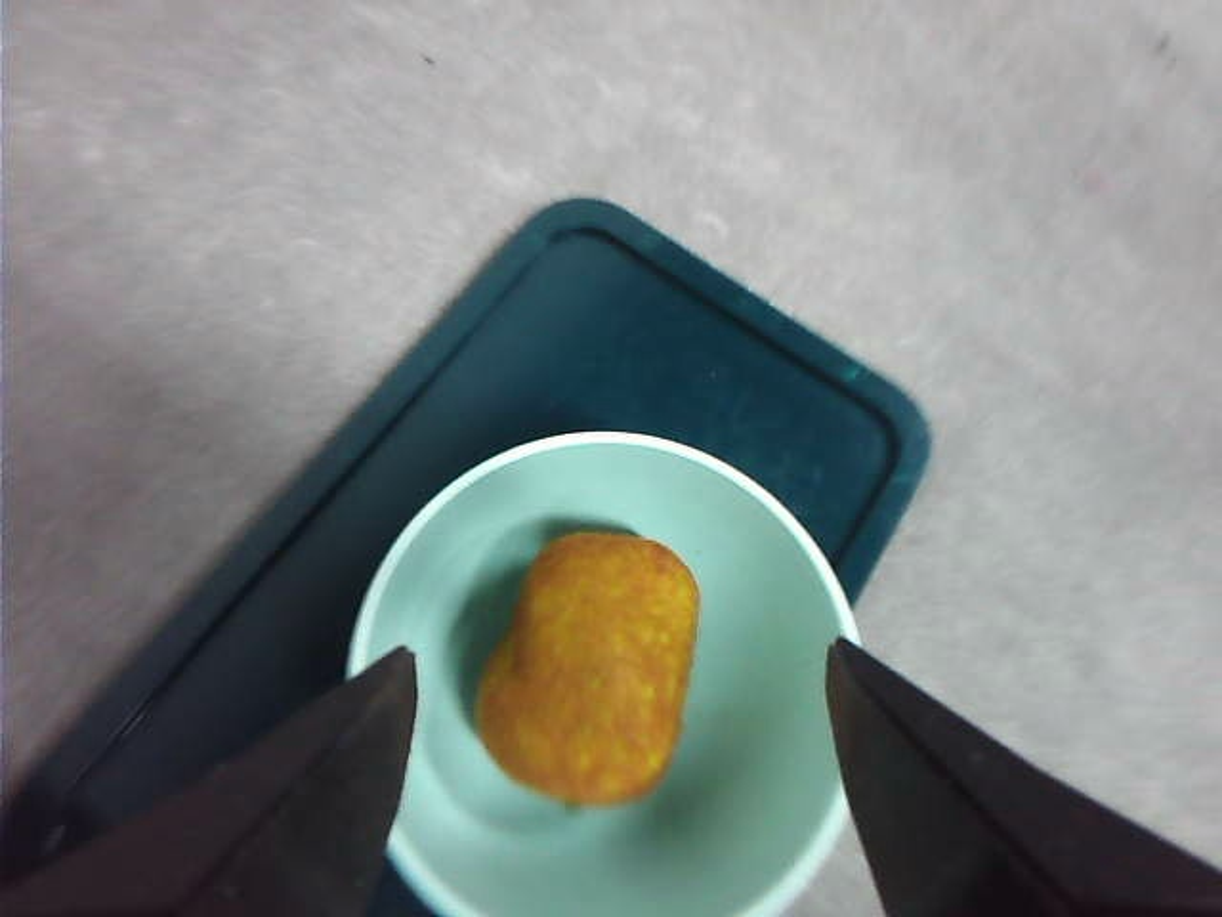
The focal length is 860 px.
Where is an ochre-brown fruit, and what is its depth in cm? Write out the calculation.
Position in the image: (589, 665)
Edges: (557, 799), (623, 534)
Size in pixels = sqrt((623 - 557)^2 + (799 - 534)^2) = 273 px
True size ≈ 6.8 cm
Depth = focal length * true size / size in pixels = 860 * 6.8 / 273 = 21.4 cm
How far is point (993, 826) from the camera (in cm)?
7.7
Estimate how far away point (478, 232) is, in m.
0.310
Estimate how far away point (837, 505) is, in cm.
28.7
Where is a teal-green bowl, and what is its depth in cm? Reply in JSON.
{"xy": [774, 633], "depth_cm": 23.6}
